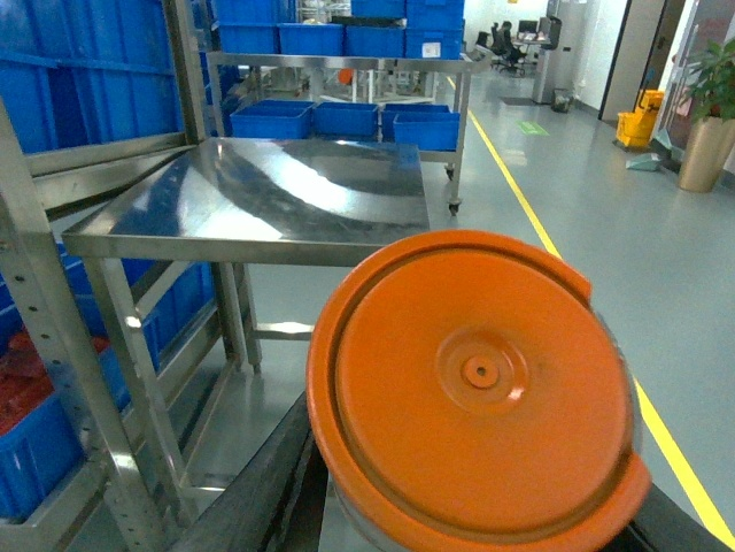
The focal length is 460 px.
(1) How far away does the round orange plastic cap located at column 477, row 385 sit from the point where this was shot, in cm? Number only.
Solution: 6.7
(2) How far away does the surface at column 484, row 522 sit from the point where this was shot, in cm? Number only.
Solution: 6.1
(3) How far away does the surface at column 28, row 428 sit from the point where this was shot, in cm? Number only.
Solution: 70.7
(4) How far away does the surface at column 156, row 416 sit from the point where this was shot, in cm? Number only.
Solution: 87.7
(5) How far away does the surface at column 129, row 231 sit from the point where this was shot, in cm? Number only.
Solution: 68.3
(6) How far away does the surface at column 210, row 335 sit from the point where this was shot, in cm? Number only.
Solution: 141.8
